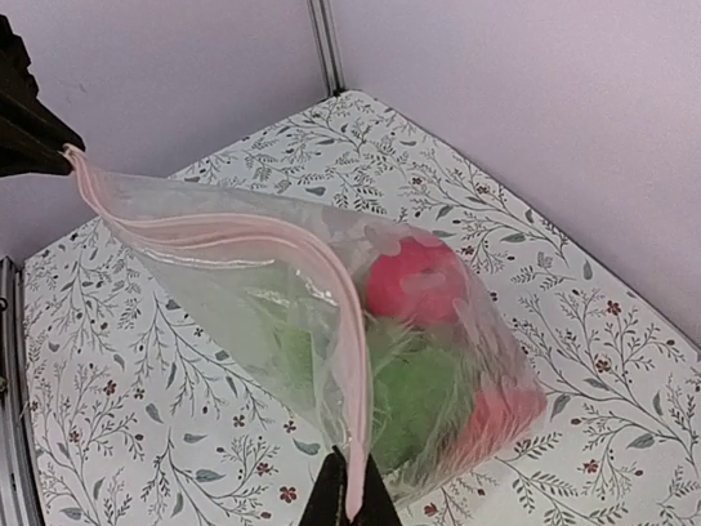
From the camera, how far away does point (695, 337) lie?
386mm

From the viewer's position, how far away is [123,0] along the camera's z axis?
52.5 cm

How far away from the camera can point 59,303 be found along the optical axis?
55.7 cm

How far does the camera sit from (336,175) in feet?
2.09

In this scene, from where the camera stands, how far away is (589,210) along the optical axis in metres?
0.46

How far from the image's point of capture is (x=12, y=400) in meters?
0.46

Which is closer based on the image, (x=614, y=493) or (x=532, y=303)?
(x=614, y=493)

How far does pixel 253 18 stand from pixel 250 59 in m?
0.08

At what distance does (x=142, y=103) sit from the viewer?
65.3 centimetres

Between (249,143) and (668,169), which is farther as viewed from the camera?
(249,143)

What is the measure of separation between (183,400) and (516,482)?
34.6 centimetres

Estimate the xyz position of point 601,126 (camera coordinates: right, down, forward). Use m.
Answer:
(0.259, -0.137, 0.387)

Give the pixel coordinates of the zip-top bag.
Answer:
(315,311)

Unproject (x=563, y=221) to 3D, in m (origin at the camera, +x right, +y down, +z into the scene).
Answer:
(0.270, -0.051, 0.510)

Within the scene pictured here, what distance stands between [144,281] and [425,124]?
0.49 meters

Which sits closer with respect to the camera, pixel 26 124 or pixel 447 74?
pixel 26 124

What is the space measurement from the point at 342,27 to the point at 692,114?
0.60 metres

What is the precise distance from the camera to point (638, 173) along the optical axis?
37.3cm
